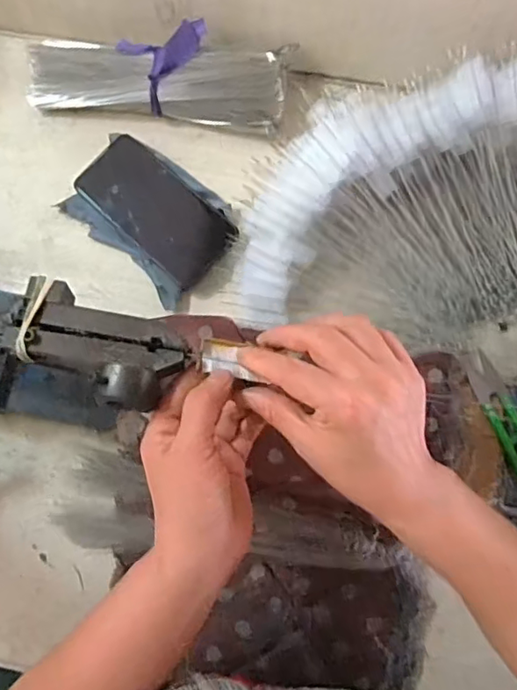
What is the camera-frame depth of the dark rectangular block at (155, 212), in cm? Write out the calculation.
Opposite edges: (101, 152), (217, 262)
Actual size across the line of sight ≈ 15.6 cm
Apparent size = √((217 − 101)² + (262 − 152)²) = 160 px
Focal length ≈ 570 px
Depth = focal length × actual size ÷ apparent size = 570 × 15.6 ÷ 160 = 55.6 cm
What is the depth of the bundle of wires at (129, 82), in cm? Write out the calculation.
Opposite edges: (27, 87), (285, 91)
Actual size across the line of sight ≈ 25.7 cm
Apparent size = √((285 − 27)² + (91 − 87)²) = 258 px
Depth = focal length × actual size ÷ apparent size = 570 × 25.7 ÷ 258 = 56.8 cm
